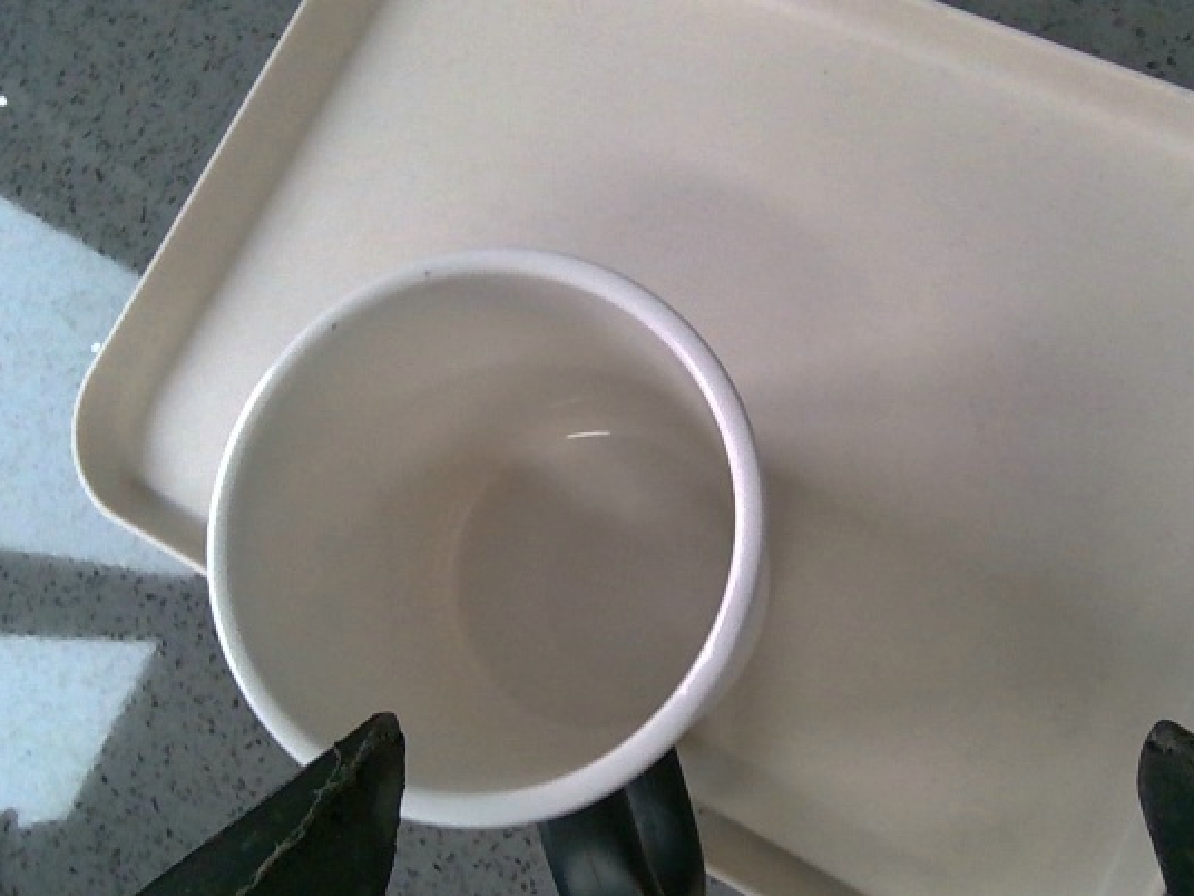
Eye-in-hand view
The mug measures 0.093 meters across.
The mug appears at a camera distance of 0.232 meters.
